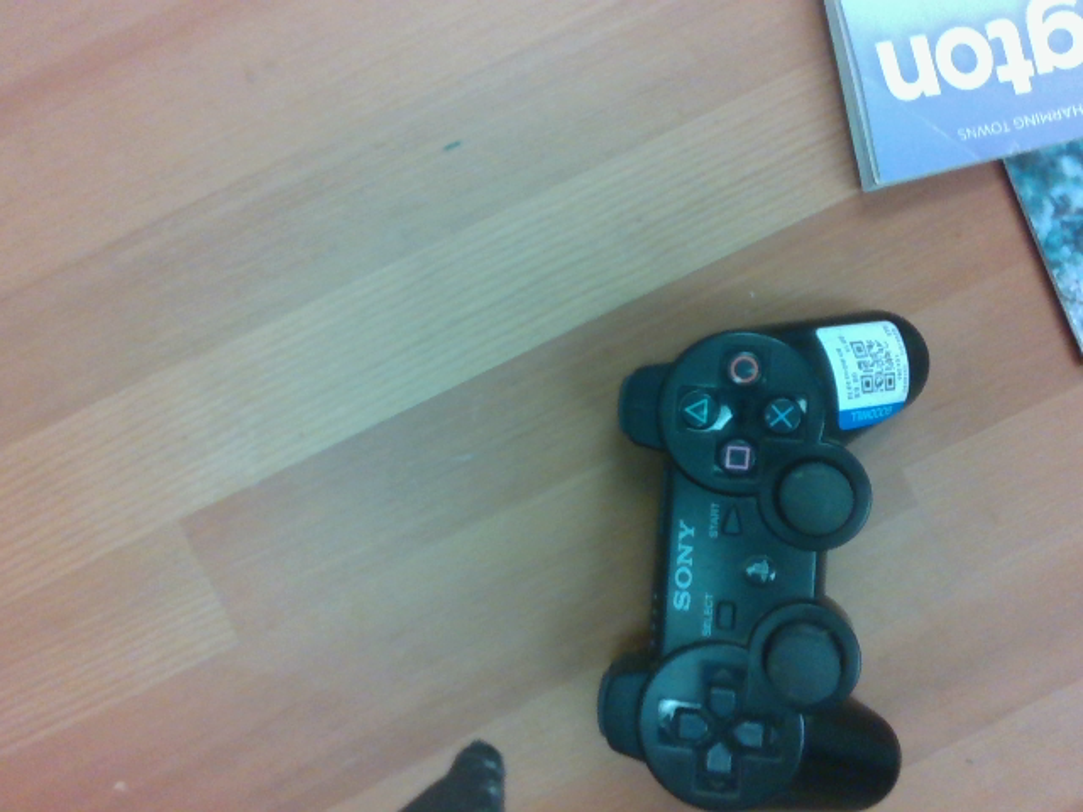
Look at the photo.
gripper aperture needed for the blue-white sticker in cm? 2.1 centimetres
